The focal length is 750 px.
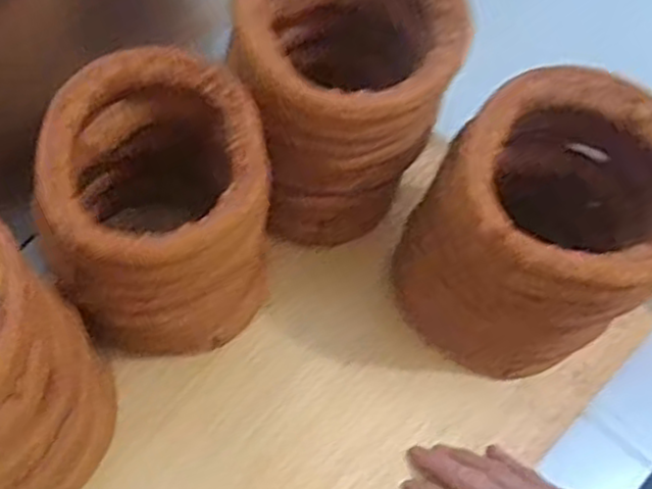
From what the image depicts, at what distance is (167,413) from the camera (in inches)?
22.14

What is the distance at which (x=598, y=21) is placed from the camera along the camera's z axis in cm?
115.7

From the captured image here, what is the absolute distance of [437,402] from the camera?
2.021 ft

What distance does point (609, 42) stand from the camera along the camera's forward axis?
1181 millimetres

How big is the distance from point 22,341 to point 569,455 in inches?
17.93

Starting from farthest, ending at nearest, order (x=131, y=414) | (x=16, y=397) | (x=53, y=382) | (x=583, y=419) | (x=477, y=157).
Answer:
1. (x=583, y=419)
2. (x=131, y=414)
3. (x=477, y=157)
4. (x=53, y=382)
5. (x=16, y=397)

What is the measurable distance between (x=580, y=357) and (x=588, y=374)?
0.020 metres

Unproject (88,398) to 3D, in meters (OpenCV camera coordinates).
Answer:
(-0.163, 0.106, 0.490)

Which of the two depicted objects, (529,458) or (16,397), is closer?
(16,397)

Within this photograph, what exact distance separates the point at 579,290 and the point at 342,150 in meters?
0.179

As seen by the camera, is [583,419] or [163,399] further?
[583,419]

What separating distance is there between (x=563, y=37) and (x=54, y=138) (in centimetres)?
92.5

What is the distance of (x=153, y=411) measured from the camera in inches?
22.11

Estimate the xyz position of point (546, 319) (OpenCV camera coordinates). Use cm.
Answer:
(13.6, 4.9, 50.8)

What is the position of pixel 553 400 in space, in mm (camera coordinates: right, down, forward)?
(172, 123, 618)

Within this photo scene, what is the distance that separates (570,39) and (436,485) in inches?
32.55

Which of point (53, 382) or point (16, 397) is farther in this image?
point (53, 382)

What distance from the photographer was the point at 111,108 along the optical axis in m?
0.526

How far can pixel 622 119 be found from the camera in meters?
0.539

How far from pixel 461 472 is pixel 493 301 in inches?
5.20

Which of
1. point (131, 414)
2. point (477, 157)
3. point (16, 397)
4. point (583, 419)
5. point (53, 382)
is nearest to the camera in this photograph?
point (16, 397)

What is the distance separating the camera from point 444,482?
569 millimetres

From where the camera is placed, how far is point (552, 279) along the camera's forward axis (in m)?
0.472
